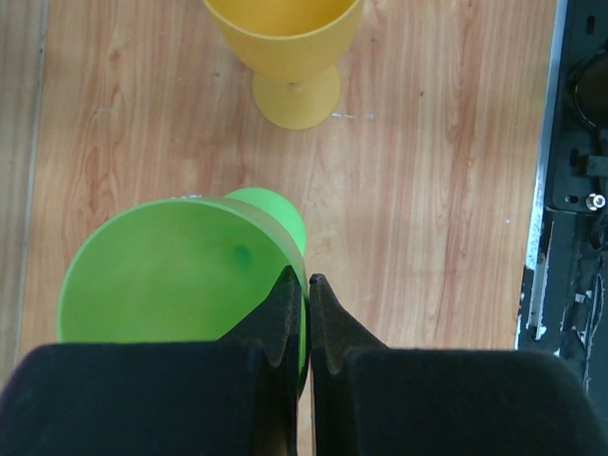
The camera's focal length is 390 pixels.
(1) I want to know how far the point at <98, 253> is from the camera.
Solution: About 12.7 centimetres
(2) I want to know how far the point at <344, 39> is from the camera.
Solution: About 19.3 centimetres
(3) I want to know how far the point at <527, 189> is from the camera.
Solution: About 33.0 centimetres
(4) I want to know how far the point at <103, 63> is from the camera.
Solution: About 33.2 centimetres
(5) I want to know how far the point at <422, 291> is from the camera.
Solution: About 33.2 centimetres
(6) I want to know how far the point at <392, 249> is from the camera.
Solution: About 33.2 centimetres
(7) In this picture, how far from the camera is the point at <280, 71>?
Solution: About 20.4 centimetres
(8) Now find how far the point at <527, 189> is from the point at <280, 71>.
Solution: About 24.5 centimetres
